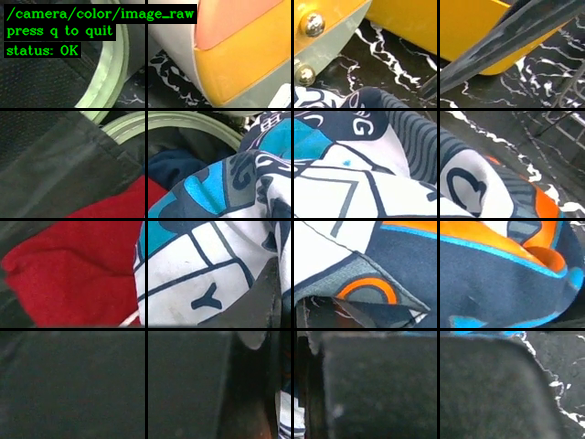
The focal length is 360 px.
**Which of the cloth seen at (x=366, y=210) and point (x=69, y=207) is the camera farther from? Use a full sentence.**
Of the cloth seen at (x=366, y=210) and point (x=69, y=207), the one sitting further away is point (x=69, y=207).

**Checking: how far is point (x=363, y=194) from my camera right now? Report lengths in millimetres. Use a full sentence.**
The distance between the lens and point (x=363, y=194) is 106 mm.

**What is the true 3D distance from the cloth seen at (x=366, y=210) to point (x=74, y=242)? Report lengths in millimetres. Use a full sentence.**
The distance of the cloth seen at (x=366, y=210) from point (x=74, y=242) is about 313 mm.

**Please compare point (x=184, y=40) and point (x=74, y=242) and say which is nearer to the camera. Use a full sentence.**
In this photo, of point (x=184, y=40) and point (x=74, y=242), the one closer to the camera is point (x=184, y=40).

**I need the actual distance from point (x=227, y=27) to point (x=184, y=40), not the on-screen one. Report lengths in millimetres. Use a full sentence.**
From point (x=227, y=27) to point (x=184, y=40) it is 36 mm.

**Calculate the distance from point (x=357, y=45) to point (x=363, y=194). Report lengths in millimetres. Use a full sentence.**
Point (x=357, y=45) and point (x=363, y=194) are 443 mm apart.

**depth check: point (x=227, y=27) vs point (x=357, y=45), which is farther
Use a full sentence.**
Of point (x=227, y=27) and point (x=357, y=45), the more remote from the camera is point (x=357, y=45).

